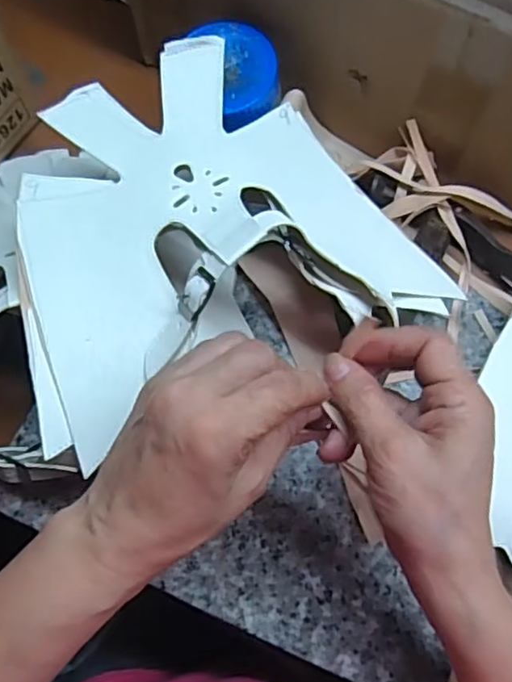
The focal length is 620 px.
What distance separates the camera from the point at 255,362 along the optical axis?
261 millimetres

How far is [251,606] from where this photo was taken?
0.358m

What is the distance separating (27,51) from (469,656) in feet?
1.882

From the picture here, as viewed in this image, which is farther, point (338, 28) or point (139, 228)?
point (338, 28)

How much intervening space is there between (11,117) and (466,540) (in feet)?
1.465

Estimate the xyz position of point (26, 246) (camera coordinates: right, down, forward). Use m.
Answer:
(-0.134, -0.055, 0.366)

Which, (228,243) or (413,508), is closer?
(413,508)

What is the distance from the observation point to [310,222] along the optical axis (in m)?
0.370

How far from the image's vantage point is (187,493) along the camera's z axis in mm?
241

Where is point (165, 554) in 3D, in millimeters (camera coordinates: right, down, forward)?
(-37, 87, 252)

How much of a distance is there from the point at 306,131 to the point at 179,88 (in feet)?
0.294

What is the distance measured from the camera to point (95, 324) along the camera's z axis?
0.351m

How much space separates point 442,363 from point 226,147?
203mm

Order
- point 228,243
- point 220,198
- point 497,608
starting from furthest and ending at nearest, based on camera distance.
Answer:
point 220,198 → point 228,243 → point 497,608

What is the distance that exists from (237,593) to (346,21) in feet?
1.194

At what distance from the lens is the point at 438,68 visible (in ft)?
1.323

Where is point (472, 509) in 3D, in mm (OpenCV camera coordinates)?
(90, 70, 254)

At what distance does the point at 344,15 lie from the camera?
0.402 meters

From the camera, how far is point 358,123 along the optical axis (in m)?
0.464

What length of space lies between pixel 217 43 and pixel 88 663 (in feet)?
1.614

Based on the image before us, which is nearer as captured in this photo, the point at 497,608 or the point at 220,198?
the point at 497,608

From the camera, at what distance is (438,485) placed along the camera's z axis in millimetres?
254

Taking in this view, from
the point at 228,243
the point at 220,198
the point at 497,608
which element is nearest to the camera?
the point at 497,608
